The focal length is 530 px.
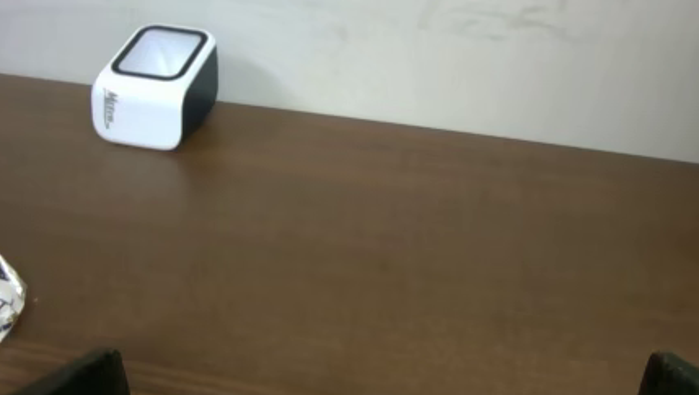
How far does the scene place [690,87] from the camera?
0.554 m

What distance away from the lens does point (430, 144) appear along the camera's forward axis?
0.586 metres

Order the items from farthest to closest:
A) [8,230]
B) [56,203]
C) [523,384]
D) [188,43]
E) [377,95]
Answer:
[377,95] → [188,43] → [56,203] → [8,230] → [523,384]

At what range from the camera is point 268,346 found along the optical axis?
0.325 m

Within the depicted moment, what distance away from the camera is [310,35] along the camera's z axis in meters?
0.588

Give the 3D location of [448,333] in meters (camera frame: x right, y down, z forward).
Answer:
(0.065, 0.088, 0.344)

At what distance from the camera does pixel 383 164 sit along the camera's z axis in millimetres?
536

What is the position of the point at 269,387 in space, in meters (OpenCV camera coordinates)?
(-0.044, 0.105, 0.300)

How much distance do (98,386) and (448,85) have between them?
21.69 inches

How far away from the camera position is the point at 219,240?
1.348ft

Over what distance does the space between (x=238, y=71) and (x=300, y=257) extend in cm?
30.9

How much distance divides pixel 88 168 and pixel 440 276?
32.7 cm

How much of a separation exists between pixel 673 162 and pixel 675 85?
0.094 metres

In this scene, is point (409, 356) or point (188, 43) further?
point (188, 43)

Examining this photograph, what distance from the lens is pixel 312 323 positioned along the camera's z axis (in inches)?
13.51

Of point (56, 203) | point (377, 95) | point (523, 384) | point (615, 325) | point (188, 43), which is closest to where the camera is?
point (523, 384)

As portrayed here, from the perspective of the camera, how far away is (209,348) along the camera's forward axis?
321 millimetres

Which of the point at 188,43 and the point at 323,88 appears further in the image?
the point at 323,88

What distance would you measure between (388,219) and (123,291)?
0.687 feet

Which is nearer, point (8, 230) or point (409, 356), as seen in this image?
point (409, 356)

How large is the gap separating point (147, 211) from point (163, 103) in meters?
0.118

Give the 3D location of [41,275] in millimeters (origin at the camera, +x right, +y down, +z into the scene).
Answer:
(-204, 51, 365)

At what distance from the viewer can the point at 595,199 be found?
0.506 meters
